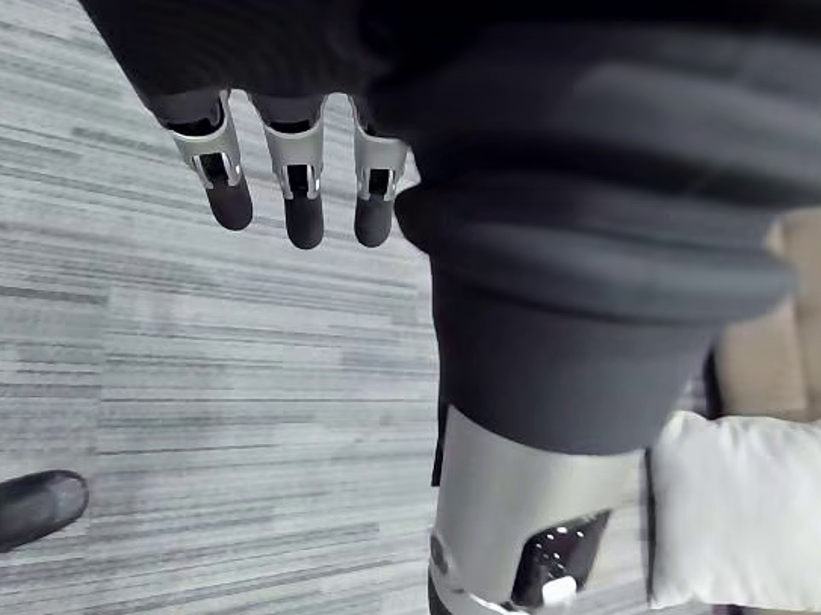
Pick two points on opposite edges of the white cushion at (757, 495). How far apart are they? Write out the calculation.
Physical span ≈ 39.5 cm
Endpoints: (755, 606), (759, 417)
Span in pixels = √((759 − 755)² + (606 − 417)²) = 189 px
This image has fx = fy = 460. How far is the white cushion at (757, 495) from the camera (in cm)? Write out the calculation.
Depth = focal length × physical span ÷ span in pixels = 460 × 39.5 ÷ 189 = 96.1 cm
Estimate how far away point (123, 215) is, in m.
0.562
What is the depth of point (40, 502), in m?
0.461
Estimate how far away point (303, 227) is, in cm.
18.7
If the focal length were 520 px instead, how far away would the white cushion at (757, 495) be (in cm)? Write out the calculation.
Depth = focal length × physical span ÷ span in pixels = 520 × 39.5 ÷ 189 = 108.7 cm
